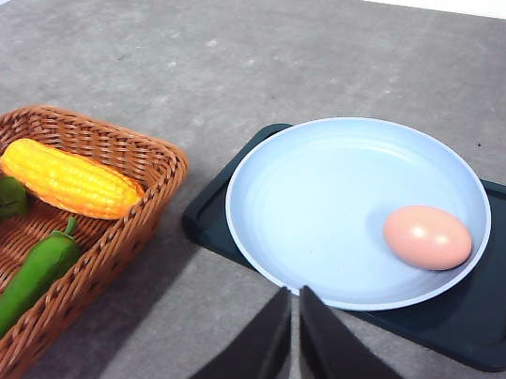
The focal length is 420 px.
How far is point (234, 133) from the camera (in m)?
0.44
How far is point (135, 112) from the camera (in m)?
0.48
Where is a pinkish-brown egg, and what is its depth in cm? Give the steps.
Location: (426, 236)
Endpoints: (384, 238), (471, 238)
Size in the image = 471 - 384 = 87 px
Physical size: about 5.7 cm
Distance from the camera = focal length * physical size / size in the image = 420 * 5.7 / 87 = 27.5 cm
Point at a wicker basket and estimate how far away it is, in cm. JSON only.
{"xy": [127, 160], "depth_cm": 35.6}
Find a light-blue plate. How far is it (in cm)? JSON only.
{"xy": [314, 199], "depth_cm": 35.6}
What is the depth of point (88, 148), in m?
0.37
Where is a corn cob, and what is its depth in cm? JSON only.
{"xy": [70, 178], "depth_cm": 32.5}
